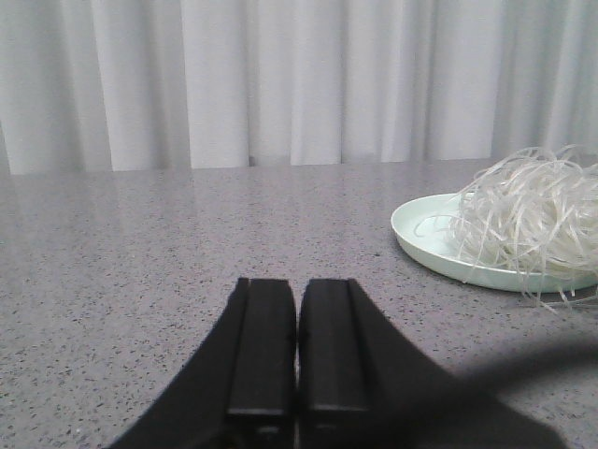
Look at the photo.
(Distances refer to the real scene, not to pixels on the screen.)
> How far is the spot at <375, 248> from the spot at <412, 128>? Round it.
38 cm
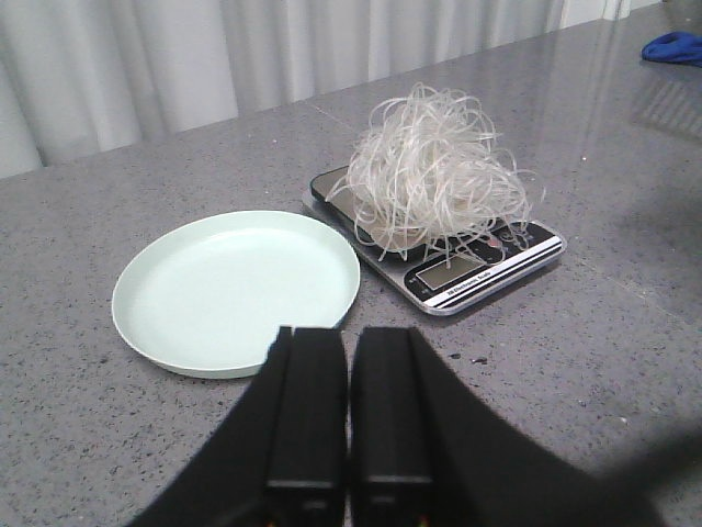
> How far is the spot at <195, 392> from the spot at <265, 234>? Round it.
17 cm
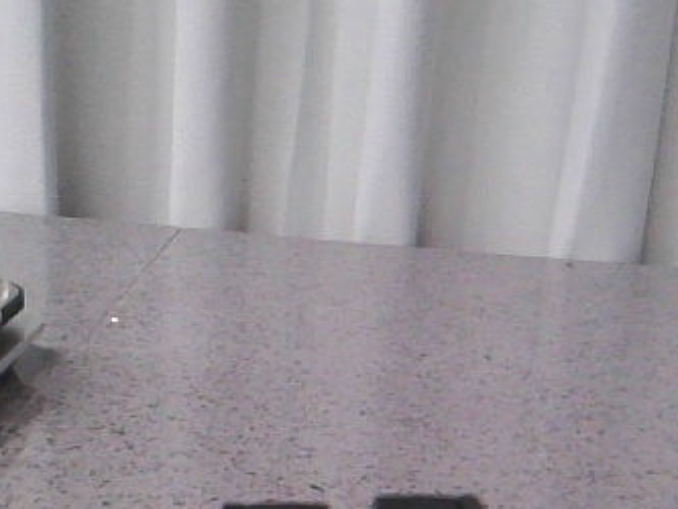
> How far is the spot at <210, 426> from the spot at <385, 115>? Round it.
35 cm
